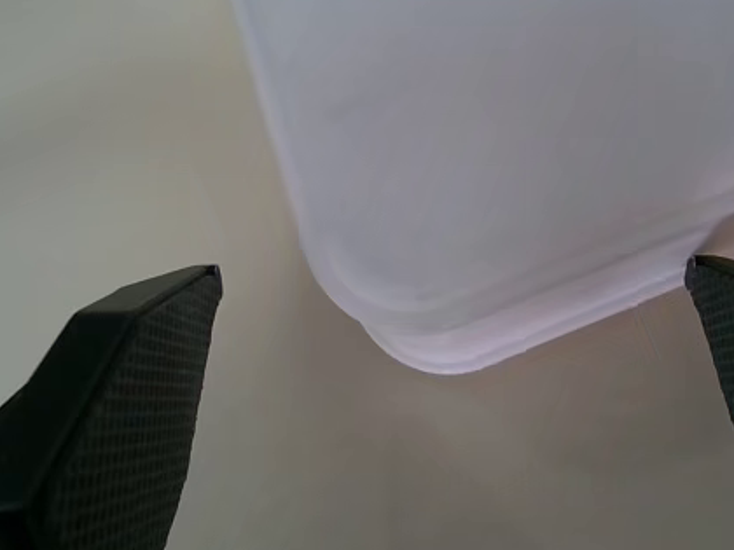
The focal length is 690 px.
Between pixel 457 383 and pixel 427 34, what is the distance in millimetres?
56

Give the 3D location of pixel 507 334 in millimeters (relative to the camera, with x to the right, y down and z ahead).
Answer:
(21, 9, 105)

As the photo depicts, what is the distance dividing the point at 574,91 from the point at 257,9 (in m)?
0.056

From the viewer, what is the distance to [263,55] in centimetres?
10.9

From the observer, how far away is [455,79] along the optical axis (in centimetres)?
9.8

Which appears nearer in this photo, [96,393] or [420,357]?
[96,393]

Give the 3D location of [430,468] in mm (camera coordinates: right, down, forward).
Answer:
(10, 30, 110)

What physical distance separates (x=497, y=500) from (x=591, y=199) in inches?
1.93

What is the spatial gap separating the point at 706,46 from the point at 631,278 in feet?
0.112

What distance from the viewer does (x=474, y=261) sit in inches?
3.49

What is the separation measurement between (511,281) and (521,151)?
0.062 feet

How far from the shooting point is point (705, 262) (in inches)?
3.55

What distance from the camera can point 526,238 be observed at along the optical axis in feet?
0.281

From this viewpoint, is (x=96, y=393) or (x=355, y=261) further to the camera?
(x=355, y=261)

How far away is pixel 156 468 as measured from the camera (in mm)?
79

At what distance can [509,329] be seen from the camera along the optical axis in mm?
103

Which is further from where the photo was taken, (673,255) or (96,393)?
(673,255)

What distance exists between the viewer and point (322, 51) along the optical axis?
103 millimetres

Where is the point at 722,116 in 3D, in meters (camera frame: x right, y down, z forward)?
(0.047, -0.021, 0.087)

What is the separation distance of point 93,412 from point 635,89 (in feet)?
0.251

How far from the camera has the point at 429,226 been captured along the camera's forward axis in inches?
3.59
